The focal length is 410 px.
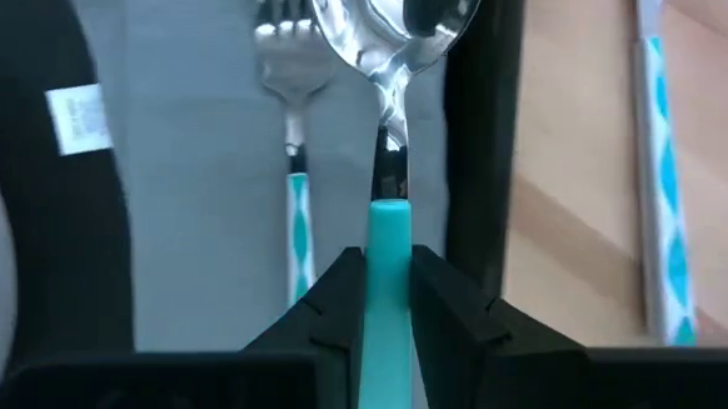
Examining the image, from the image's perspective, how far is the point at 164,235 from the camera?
0.159 m

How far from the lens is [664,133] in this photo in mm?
150

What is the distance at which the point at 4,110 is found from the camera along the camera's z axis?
0.521 ft

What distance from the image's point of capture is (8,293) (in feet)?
0.530

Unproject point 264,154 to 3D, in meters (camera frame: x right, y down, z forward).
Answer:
(-0.038, -0.019, 0.156)

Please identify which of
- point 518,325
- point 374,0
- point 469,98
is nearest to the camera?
point 518,325

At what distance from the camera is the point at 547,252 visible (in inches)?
6.49

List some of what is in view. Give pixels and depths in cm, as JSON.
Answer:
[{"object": "teal-handled spoon", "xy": [395, 8], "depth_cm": 9.6}, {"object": "teal-handled fork", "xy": [293, 114], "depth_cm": 15.2}, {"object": "teal-patterned knife", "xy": [657, 164], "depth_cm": 15.1}]

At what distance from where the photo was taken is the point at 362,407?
0.324 feet

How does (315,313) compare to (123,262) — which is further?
(123,262)

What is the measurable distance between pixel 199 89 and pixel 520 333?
0.142 m

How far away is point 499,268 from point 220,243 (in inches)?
4.21

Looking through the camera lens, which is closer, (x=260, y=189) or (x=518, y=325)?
(x=518, y=325)

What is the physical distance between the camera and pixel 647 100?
15.0 centimetres

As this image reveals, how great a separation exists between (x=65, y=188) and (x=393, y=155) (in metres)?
0.144

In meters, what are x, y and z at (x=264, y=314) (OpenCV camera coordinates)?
(-0.041, 0.045, 0.166)

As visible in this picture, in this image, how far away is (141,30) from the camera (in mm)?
152

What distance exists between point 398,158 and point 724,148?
140mm
